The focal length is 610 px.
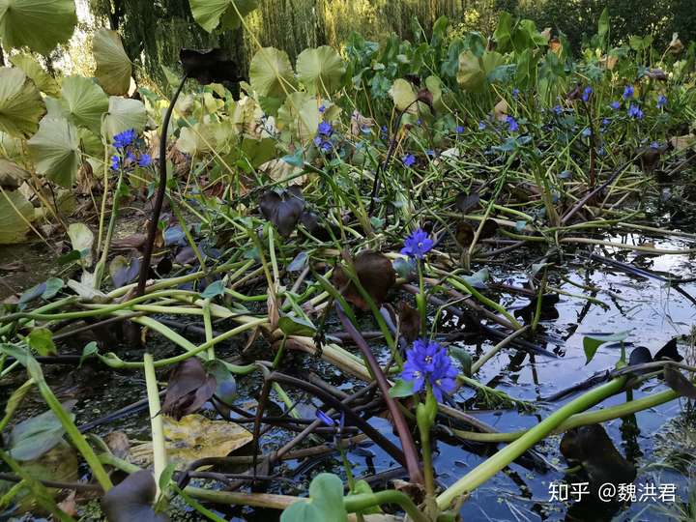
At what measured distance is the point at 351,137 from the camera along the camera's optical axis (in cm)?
220

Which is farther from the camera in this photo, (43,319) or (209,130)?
(209,130)

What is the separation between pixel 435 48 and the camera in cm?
310

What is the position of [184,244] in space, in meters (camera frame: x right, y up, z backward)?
(-0.32, 0.03, -1.20)

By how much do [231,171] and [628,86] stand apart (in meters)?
1.56

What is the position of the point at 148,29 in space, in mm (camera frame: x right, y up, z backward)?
(-2015, 2337, -6203)

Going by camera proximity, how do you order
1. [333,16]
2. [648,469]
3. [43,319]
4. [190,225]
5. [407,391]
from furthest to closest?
[333,16], [190,225], [43,319], [648,469], [407,391]

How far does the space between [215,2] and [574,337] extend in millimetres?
898

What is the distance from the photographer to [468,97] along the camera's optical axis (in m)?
2.92

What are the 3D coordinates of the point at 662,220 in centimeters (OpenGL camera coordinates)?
(76, 10, -148)

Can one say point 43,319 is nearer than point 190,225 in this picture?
Yes

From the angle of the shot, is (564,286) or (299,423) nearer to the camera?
(299,423)

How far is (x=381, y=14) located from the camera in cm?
644

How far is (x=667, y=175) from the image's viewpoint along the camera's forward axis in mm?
1641

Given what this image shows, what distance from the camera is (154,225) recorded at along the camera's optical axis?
89 cm

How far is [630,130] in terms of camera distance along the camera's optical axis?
7.08 ft

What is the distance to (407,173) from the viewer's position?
161cm

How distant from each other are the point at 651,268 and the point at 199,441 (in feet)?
2.91

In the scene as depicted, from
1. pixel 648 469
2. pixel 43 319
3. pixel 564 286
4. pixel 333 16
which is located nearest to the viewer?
pixel 648 469

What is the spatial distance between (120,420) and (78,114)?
80 centimetres

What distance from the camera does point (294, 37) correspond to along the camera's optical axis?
20.1 ft

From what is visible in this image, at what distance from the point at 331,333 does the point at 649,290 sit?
0.54 m

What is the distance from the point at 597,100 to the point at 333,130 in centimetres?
111
